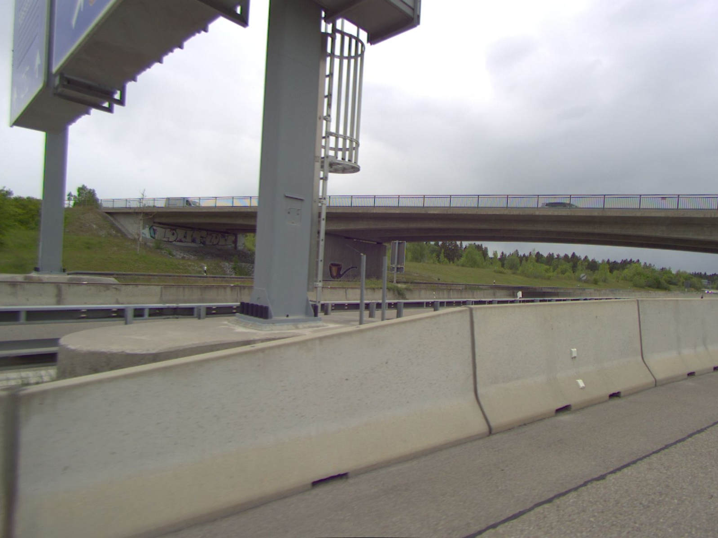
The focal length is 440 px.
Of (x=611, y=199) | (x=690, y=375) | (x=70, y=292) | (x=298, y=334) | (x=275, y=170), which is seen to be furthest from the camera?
(x=611, y=199)

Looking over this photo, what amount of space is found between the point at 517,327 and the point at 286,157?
11.5ft

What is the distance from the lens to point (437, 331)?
402cm

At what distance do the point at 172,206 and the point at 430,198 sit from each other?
38.5 meters

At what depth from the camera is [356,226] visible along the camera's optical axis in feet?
152

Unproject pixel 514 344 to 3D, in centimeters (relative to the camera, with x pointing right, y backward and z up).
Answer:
(163, -462, -76)

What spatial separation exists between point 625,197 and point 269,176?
1448 inches

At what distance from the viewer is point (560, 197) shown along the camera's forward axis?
36522 mm

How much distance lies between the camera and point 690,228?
3434 cm

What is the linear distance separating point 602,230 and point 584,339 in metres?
36.4

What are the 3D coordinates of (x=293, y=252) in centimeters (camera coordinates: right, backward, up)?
(-88, -594, 21)

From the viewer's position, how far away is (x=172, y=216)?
57.2 m

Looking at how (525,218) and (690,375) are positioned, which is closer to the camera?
(690,375)

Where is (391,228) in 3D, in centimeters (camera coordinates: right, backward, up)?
(367, -5005, 435)

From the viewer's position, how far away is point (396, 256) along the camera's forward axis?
30451 mm

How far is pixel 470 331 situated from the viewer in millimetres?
4284

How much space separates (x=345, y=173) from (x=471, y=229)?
135ft

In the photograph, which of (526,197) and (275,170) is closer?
(275,170)

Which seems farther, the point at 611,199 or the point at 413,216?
the point at 413,216

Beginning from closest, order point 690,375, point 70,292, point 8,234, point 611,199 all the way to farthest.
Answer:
point 690,375 < point 70,292 < point 611,199 < point 8,234

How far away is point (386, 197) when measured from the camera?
42870mm

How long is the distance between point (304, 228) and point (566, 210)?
35287 mm

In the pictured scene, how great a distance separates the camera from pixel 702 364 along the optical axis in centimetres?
703
